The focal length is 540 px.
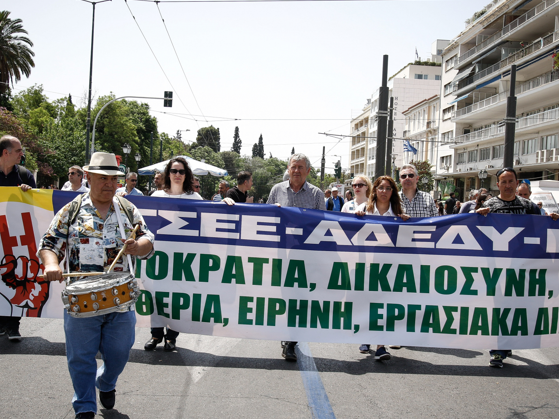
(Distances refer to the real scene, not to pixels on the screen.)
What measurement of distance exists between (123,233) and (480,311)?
366 centimetres

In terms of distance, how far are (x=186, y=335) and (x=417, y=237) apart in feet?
9.25

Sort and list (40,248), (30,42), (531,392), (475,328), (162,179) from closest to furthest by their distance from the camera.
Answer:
(40,248) → (531,392) → (475,328) → (162,179) → (30,42)

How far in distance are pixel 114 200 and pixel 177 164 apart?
2232 mm

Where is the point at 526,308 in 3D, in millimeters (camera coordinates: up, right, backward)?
(-1007, 2515, -5483)

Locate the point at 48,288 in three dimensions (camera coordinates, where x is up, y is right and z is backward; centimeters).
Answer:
(-83, -243, -565)

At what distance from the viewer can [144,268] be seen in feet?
18.0

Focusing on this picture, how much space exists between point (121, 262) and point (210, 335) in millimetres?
2028

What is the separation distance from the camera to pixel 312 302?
17.8 feet

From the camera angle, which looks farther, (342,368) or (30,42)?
(30,42)

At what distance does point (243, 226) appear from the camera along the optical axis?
220 inches

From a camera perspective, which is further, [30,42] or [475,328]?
[30,42]

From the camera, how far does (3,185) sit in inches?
231

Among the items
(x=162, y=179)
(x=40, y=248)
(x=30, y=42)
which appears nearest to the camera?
(x=40, y=248)

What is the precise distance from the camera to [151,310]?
5.41 metres

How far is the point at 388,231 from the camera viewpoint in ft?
18.2

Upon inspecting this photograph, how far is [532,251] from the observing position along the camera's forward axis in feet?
18.3

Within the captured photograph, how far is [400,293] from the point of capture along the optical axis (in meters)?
5.45

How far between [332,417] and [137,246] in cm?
185

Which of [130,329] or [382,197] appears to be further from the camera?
[382,197]

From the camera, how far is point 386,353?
17.5 feet

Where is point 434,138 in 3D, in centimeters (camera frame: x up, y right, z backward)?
(789, 1717, -5993)

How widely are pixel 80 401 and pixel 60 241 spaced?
1.06m
